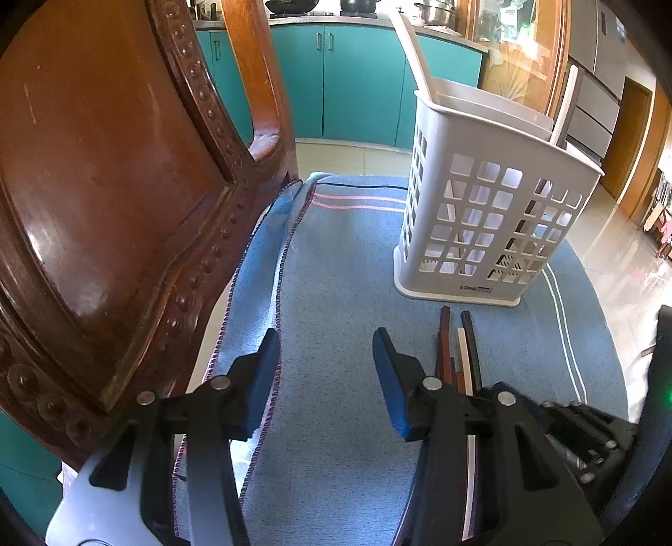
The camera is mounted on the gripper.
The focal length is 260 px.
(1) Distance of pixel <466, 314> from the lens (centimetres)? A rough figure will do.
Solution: I'd estimate 20 cm.
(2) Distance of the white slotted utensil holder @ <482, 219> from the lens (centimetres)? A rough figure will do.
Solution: I'd estimate 15 cm.
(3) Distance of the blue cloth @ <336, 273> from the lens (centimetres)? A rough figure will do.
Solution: I'd estimate 23 cm.
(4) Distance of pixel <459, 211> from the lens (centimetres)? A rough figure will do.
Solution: I'd estimate 15 cm.
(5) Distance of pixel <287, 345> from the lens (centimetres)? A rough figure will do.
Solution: I'd estimate 18 cm.
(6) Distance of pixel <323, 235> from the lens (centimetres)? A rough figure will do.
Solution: I'd estimate 26 cm.
